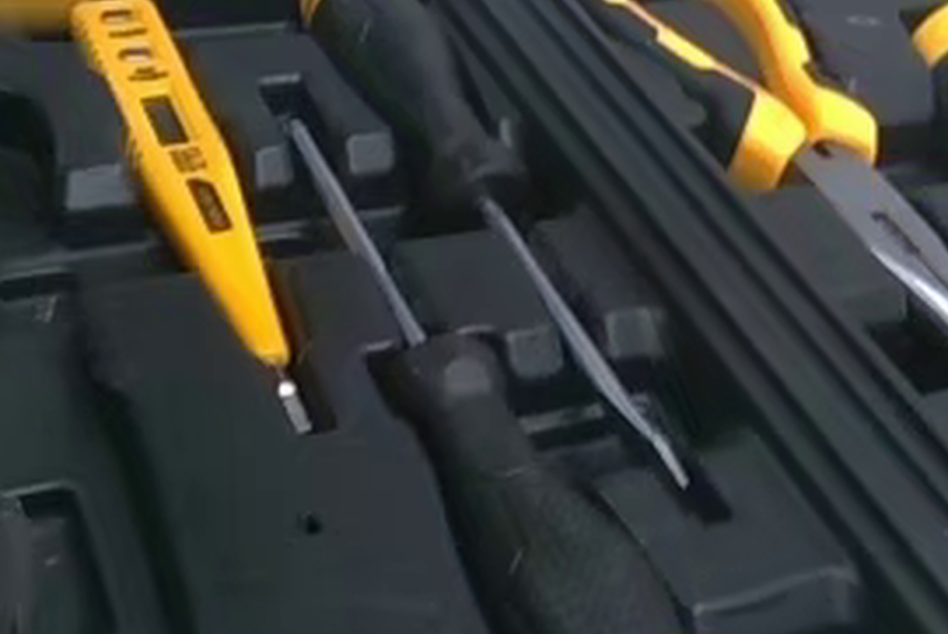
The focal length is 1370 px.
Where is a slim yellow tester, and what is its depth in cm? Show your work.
Position in the image: (176, 169)
Opposite edges: (164, 230), (240, 193)
Apparent size = sqrt((240 - 164)**2 + (230 - 193)**2) = 85 px
True size ~ 1.6 cm
Depth = focal length * true size / apparent size = 1370 * 1.6 / 85 = 25.8 cm
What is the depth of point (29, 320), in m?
0.233
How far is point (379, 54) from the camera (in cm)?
28.2
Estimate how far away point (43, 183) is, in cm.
25.2
